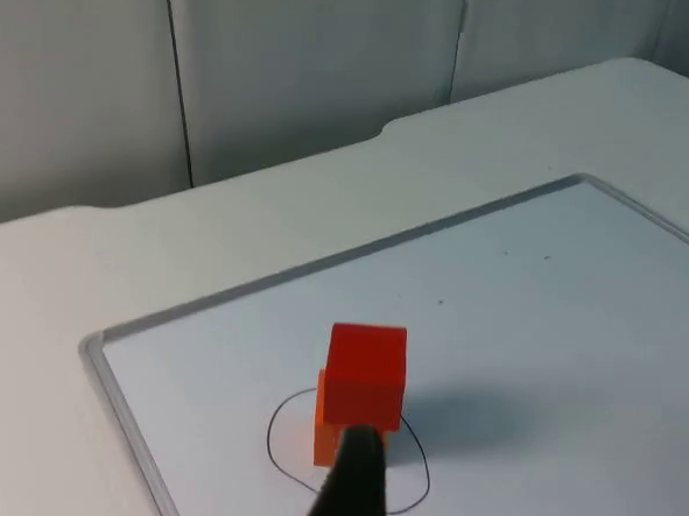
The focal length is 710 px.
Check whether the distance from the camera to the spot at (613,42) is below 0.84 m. no
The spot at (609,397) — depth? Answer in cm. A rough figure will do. about 56 cm
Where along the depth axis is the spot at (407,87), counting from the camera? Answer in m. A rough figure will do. about 0.98 m
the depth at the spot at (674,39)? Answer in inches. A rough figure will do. about 46 in
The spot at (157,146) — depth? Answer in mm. about 829 mm
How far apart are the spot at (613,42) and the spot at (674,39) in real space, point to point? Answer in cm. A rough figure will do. about 11 cm
